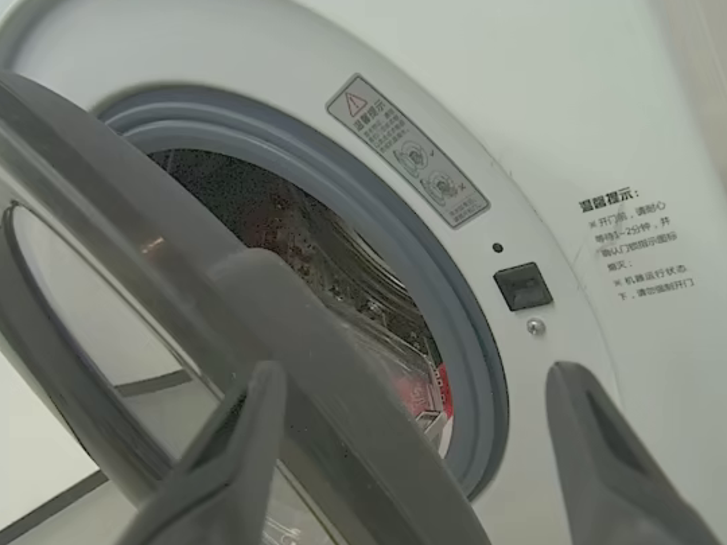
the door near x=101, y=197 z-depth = 16.3 centimetres.
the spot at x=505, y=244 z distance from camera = 27.5 centimetres.
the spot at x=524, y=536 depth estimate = 38.0 centimetres.
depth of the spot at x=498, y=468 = 36.6 centimetres.
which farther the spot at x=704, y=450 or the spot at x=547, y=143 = The spot at x=704, y=450.
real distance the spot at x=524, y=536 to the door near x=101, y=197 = 32.0 centimetres.
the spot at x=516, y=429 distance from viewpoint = 34.0 centimetres.
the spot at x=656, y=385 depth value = 25.1 centimetres.
